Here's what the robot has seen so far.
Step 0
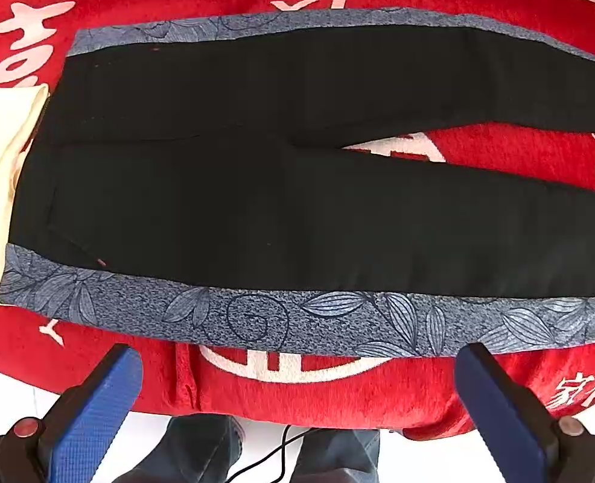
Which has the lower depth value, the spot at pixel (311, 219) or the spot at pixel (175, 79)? the spot at pixel (311, 219)
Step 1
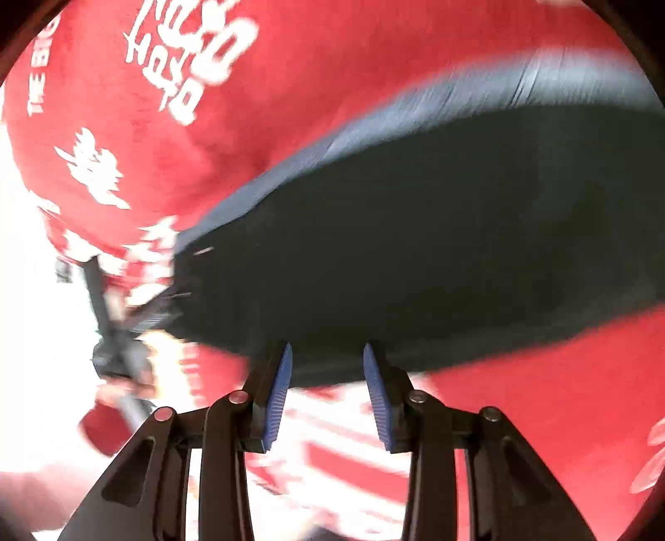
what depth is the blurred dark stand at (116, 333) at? 9.2 inches
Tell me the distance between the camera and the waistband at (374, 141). 7.2 inches
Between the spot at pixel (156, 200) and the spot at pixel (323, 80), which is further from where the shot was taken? the spot at pixel (156, 200)
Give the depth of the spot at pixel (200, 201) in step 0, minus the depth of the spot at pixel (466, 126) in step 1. 7.2 inches
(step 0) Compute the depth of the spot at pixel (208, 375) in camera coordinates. 13.1 inches
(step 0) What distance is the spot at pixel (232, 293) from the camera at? 11.8 inches
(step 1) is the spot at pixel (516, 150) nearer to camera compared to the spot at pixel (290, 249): yes
